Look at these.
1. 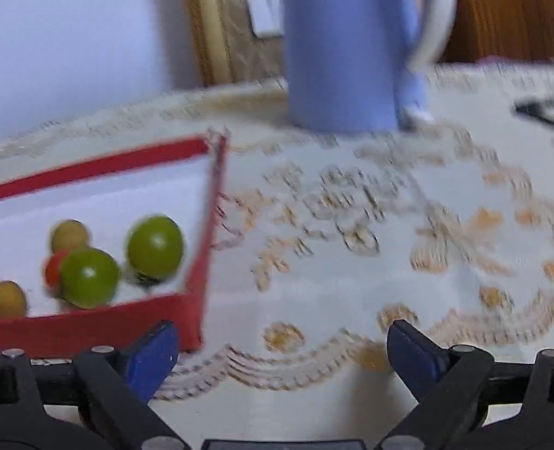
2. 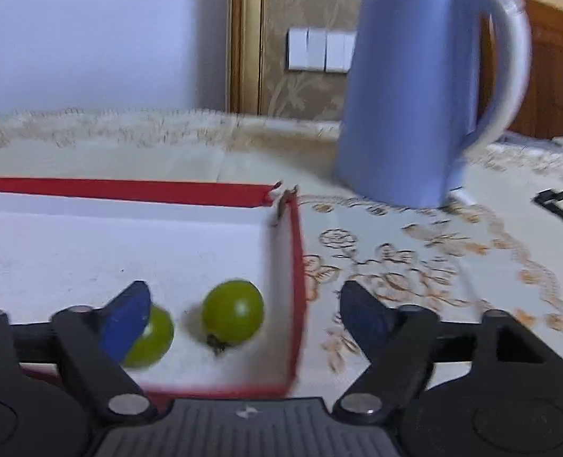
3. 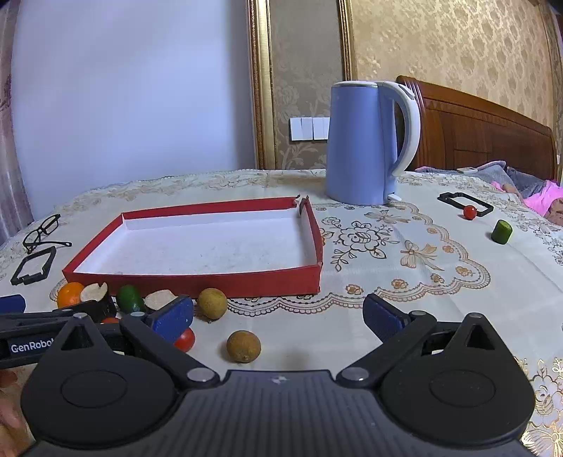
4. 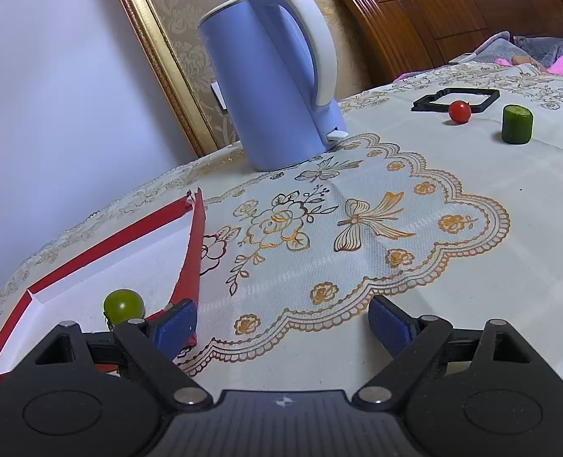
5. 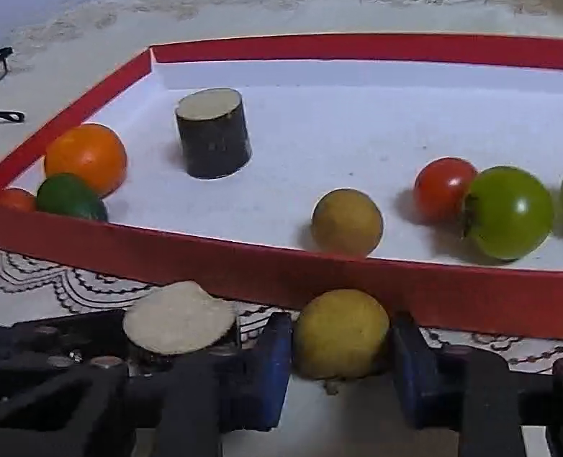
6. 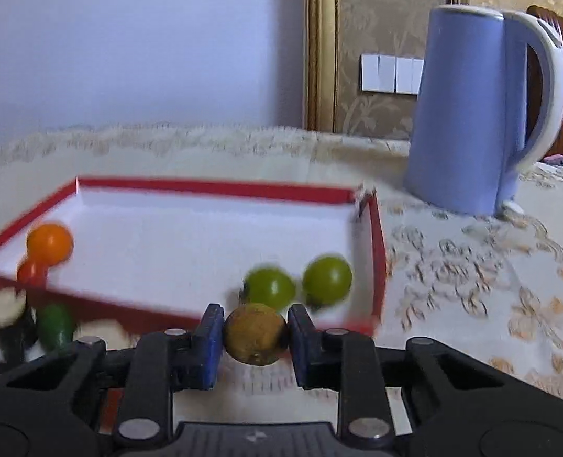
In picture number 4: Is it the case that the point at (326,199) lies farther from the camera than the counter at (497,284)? yes
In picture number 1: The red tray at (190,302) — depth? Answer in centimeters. 16.8 centimetres
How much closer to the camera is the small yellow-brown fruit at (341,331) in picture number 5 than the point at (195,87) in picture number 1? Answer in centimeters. 80.3 centimetres
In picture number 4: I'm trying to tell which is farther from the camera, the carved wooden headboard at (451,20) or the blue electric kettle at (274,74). the carved wooden headboard
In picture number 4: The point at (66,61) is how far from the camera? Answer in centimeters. 72.5 centimetres
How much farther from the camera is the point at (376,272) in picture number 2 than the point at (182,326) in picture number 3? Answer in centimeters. 16.7 centimetres
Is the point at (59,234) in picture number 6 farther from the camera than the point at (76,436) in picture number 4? yes
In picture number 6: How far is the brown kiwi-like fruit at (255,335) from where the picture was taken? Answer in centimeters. 12.3 centimetres
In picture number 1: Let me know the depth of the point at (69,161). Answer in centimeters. 43.7 centimetres
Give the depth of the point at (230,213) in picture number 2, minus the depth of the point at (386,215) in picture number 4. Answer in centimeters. 8.6 centimetres
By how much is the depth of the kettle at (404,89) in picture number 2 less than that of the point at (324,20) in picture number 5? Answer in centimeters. 11.8 centimetres
